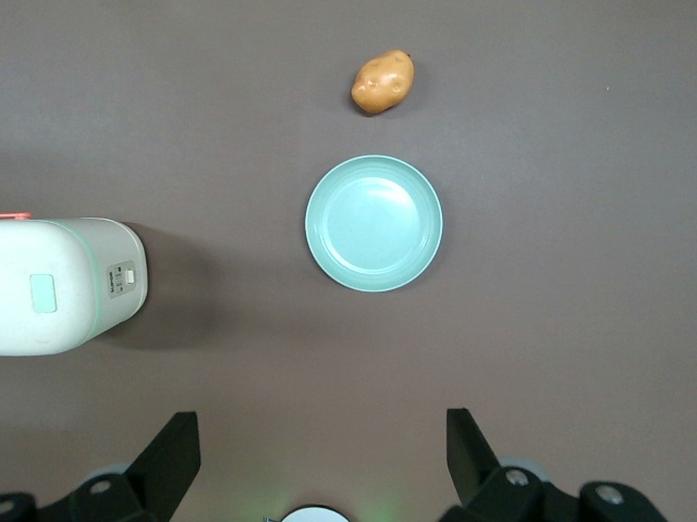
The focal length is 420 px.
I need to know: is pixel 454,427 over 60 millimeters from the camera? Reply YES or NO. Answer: YES
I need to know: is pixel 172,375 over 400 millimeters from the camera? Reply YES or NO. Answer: YES
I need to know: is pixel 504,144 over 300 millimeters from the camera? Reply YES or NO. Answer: YES
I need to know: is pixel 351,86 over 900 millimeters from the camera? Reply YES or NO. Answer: NO
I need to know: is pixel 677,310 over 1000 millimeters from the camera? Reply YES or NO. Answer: NO
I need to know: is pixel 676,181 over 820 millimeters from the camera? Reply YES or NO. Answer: NO
